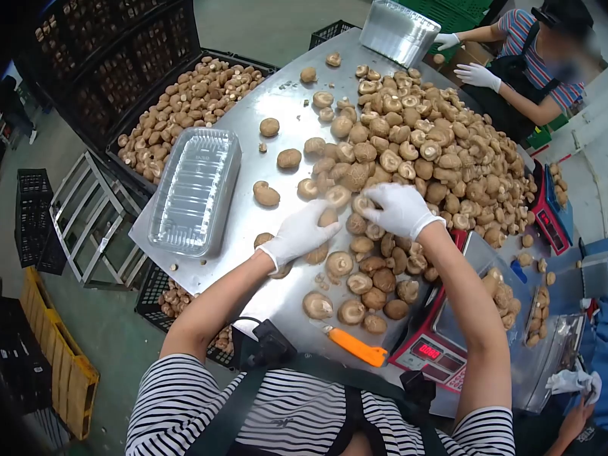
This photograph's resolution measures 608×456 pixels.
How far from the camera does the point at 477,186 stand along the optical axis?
423mm

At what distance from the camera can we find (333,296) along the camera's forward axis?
16.91 inches

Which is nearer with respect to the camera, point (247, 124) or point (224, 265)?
point (224, 265)

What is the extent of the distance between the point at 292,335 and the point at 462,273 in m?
0.310

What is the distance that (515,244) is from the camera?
1.665 feet

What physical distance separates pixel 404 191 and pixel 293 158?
229 millimetres

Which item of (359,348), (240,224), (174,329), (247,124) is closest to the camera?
(174,329)

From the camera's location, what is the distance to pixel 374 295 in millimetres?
404

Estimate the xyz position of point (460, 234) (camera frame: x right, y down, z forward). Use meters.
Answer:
(0.332, 0.014, 0.415)

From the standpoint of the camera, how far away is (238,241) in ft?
1.437

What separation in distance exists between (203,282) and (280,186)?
24.7 cm

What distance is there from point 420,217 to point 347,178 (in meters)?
0.172

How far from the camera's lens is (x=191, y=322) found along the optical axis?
283 mm

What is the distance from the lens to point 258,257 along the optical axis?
352mm

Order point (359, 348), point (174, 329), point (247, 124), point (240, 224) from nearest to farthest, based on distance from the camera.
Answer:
1. point (174, 329)
2. point (359, 348)
3. point (240, 224)
4. point (247, 124)

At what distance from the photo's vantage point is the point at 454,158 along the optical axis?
15.21 inches

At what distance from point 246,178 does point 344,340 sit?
0.374 metres

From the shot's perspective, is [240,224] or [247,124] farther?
[247,124]

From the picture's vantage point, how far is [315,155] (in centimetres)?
49.5

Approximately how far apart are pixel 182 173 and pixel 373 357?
503 mm

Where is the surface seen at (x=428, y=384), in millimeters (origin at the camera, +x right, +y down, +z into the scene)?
(173, 227, 244)

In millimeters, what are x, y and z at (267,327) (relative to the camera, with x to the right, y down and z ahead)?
(-57, 149, 325)
